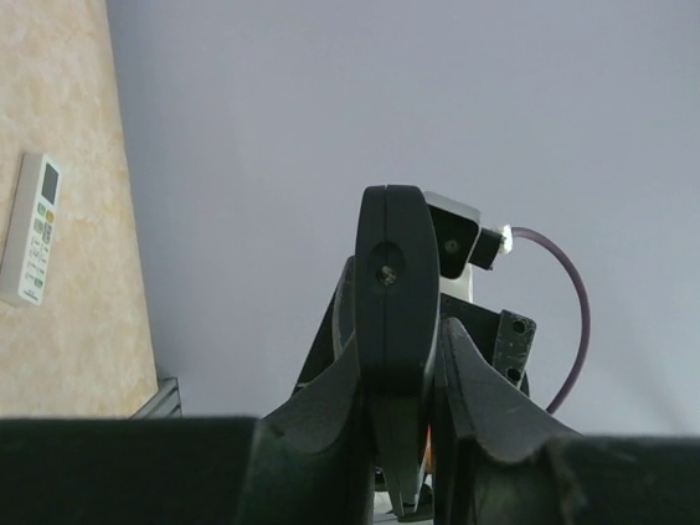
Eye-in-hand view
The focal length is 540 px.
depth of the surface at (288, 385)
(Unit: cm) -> 89.7
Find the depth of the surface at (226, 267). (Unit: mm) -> 877
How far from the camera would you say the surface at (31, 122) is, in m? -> 0.574
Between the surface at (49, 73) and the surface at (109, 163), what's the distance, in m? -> 0.151
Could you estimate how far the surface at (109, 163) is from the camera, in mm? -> 746
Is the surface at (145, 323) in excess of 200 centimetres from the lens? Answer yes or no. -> no
